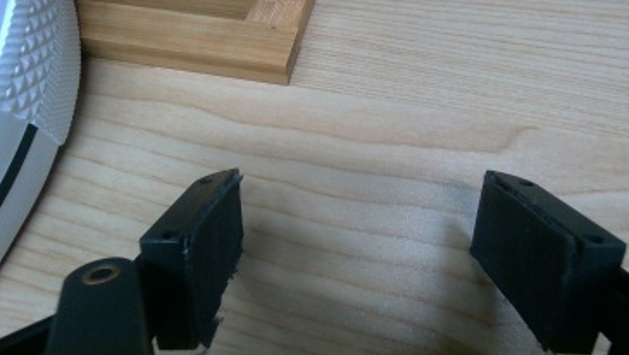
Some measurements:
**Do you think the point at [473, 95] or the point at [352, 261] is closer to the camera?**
The point at [352, 261]

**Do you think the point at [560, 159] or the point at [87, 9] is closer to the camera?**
The point at [560, 159]

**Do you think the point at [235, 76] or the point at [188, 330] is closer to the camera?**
The point at [188, 330]

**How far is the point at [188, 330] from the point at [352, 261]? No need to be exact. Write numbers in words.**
Five centimetres

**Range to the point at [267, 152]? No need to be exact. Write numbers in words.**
Twelve centimetres

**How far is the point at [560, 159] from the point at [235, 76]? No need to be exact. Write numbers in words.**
Twelve centimetres

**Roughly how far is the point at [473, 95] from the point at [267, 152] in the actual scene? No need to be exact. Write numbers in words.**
Eight centimetres

